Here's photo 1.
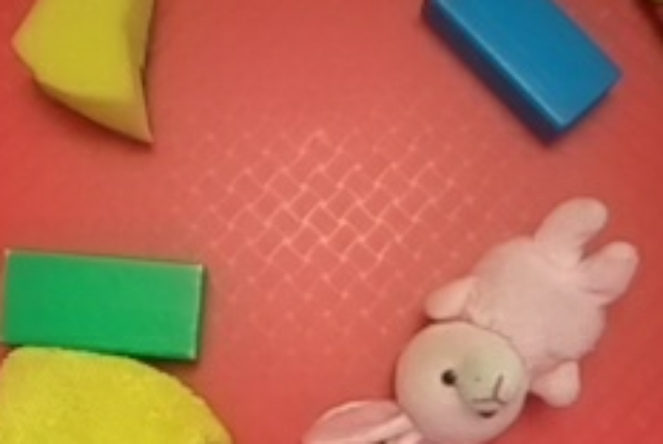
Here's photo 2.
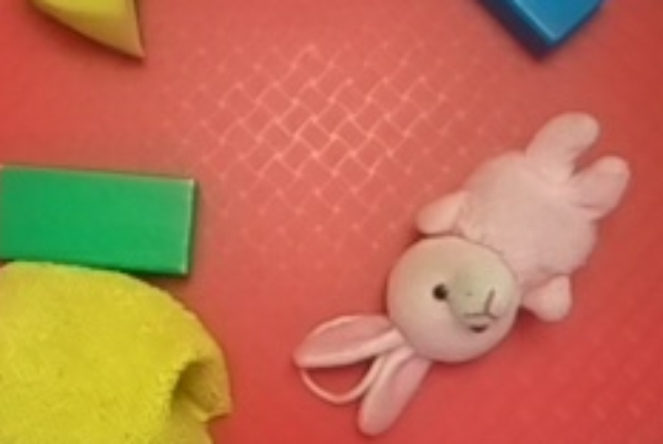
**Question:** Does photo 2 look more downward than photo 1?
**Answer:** Yes

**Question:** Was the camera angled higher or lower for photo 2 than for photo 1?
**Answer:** Lower

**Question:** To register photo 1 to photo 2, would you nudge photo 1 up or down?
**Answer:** Up

